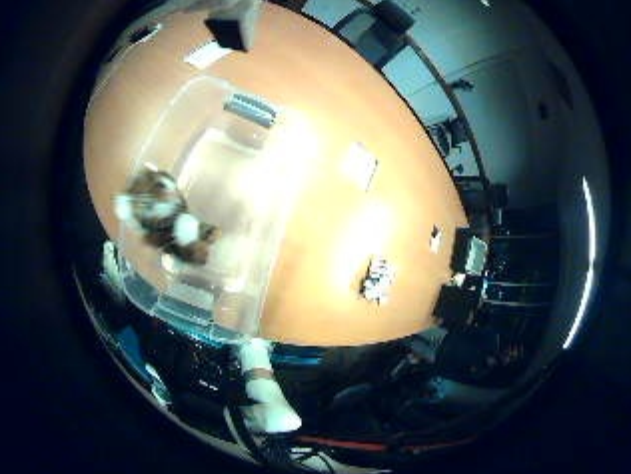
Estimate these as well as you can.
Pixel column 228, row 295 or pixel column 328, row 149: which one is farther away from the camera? I think pixel column 328, row 149.
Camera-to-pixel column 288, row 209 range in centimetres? Estimated at 25cm.
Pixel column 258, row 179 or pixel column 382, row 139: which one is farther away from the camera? Farther: pixel column 382, row 139
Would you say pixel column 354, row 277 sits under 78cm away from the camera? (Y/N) Y
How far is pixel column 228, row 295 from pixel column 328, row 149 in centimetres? Best guess: 54cm.
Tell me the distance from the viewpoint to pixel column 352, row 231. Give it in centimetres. About 53cm.
